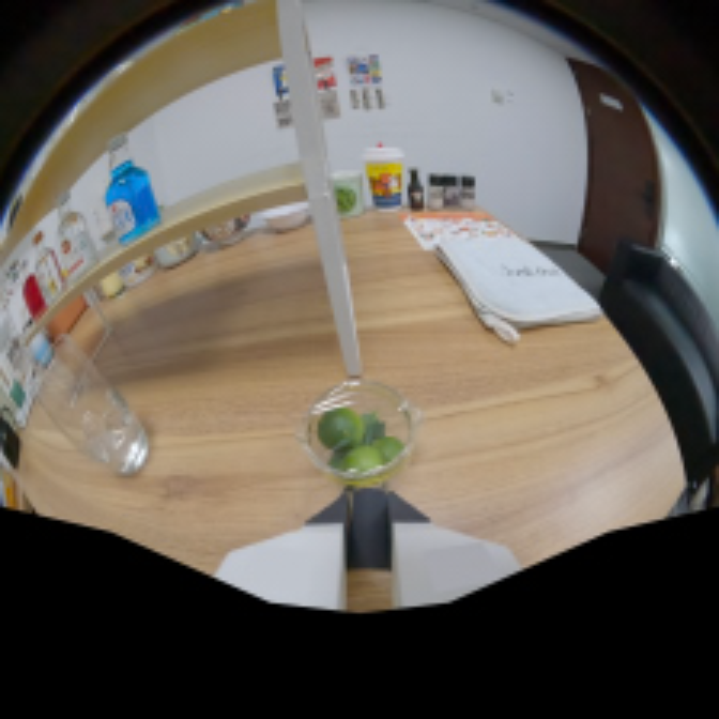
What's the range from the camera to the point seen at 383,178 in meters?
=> Looks like 0.474 metres.
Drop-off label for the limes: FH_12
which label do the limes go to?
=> The limes go to FH_12.
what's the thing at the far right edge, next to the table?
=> It's a black chair.
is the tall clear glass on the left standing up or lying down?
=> It's standing upright on the table, though it looks tilted from the lens distortion.
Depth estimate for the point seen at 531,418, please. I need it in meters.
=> Its depth is about 0.188 metres.
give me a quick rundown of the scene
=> A wood-grain table has a clear bowl of green limes in front of the gripper and a tall clear glass to the left. A shelf on the left holds bottles, including one with bright blue liquid, and a pale cloth item lies toward the right. Behind are a few jars and containers, a white wall and a dark brown door.
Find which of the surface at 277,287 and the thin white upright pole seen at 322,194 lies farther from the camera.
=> The surface at 277,287 sits farther back.
